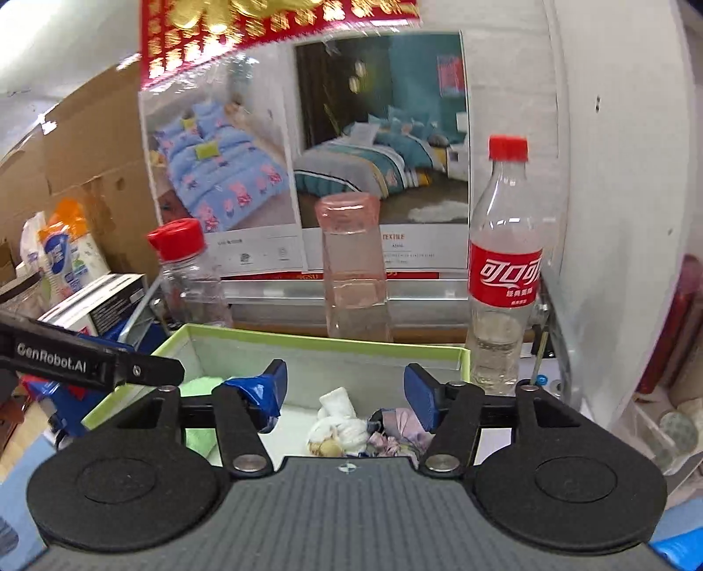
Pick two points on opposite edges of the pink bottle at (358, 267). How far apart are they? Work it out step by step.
Actual size ≈ 5.2 cm
Opposite edges: (323, 271), (384, 265)
Size in pixels = sqrt((384 - 323)^2 + (271 - 265)^2) = 61 px
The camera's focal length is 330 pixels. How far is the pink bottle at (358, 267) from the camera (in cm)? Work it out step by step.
Distance from the camera = focal length * actual size / size in pixels = 330 * 5.2 / 61 = 28.1 cm
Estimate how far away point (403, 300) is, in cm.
31.9
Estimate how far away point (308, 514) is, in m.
0.043
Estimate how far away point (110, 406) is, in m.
0.207
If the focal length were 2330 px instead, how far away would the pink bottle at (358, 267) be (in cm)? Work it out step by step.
Distance from the camera = focal length * actual size / size in pixels = 2330 * 5.2 / 61 = 198.6 cm
